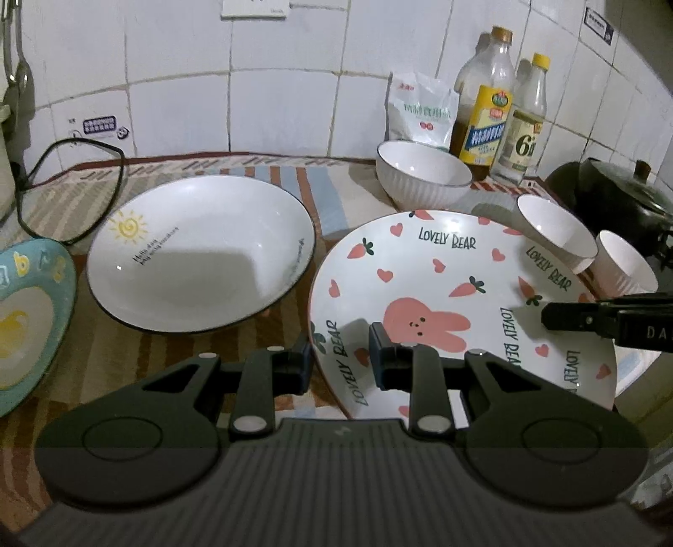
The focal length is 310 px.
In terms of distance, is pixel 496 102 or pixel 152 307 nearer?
pixel 152 307

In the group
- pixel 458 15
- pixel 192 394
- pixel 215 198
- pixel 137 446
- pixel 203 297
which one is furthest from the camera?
pixel 458 15

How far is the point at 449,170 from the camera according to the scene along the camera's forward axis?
1.277 ft

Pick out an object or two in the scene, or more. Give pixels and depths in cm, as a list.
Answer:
- plate [442,269]: 22.2 cm

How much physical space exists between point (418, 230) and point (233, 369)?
175 millimetres

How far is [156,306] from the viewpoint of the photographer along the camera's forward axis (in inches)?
8.51

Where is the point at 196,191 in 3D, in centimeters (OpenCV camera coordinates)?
(-15.3, -7.3, 30.6)

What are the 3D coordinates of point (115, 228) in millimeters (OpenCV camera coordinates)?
(-213, -29, 243)

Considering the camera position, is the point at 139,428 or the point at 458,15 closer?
the point at 139,428

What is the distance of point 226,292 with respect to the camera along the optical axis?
0.239 metres

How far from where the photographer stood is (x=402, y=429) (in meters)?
0.061

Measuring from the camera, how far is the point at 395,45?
0.371 meters

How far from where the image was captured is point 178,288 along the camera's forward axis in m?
0.235

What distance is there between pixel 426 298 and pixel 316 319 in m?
0.086

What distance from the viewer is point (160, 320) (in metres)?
0.195

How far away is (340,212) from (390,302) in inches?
6.77

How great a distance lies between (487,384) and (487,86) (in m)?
0.455

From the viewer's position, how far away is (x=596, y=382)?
13.3 centimetres
